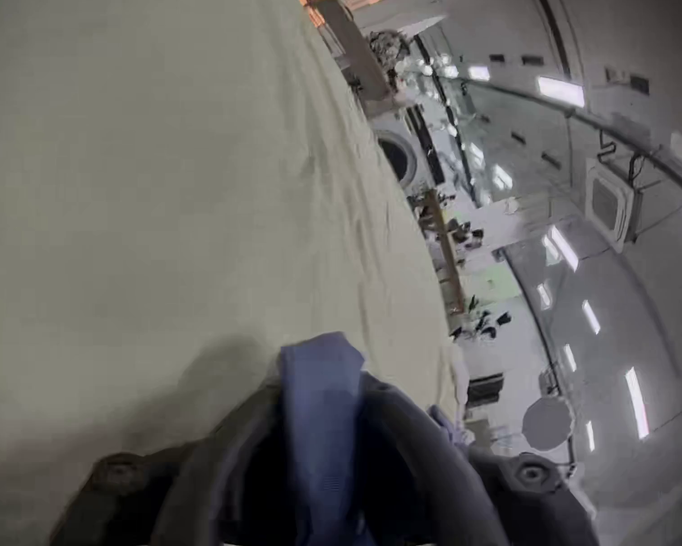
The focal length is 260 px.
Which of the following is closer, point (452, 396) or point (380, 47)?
point (452, 396)

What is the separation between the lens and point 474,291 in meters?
5.166

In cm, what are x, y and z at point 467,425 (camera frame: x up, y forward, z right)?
(-222.5, 306.0, 185.9)

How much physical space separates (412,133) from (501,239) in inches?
261.83

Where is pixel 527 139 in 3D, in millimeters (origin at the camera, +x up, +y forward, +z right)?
(4468, 6611, 6574)

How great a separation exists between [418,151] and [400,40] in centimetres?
77.1

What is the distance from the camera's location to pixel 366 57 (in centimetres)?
113.2

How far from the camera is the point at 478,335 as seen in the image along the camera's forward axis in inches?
154.35

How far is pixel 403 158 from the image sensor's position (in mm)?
1510

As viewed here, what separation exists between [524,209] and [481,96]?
441.2cm

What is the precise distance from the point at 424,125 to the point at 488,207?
6.443 m

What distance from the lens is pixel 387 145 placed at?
146.7 cm

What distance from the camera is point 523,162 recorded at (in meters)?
6.507

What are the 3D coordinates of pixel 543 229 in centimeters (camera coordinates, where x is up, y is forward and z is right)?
(118.5, 604.3, 599.5)

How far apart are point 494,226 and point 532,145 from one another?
12.424 ft

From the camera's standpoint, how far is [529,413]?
2.777 metres

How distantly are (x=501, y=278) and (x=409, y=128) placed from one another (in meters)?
5.030

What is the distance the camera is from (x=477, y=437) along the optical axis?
112.85 inches

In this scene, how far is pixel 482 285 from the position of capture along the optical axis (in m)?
5.201
